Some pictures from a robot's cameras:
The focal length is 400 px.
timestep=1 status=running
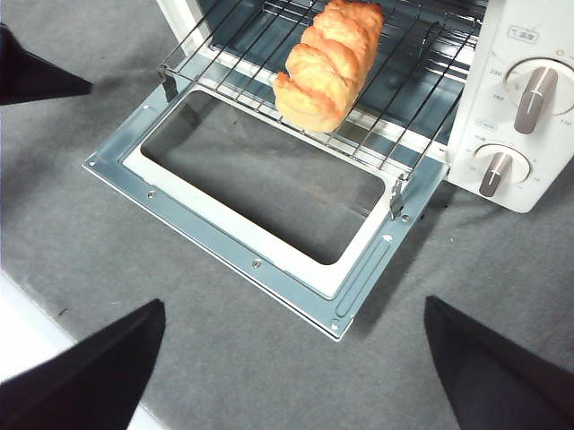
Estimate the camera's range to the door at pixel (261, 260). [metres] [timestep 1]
0.327 m.
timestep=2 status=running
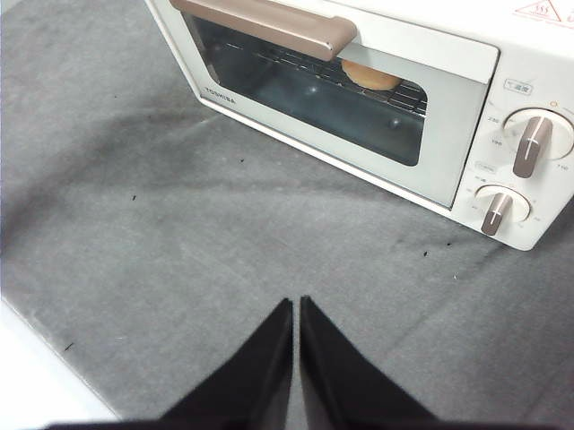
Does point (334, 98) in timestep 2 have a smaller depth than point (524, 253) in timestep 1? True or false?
False.
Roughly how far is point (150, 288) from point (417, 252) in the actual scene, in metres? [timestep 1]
0.240 m.
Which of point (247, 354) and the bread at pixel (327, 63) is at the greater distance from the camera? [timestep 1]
Point (247, 354).
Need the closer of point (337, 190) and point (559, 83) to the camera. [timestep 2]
Point (559, 83).
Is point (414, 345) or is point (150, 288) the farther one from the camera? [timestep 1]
Point (150, 288).
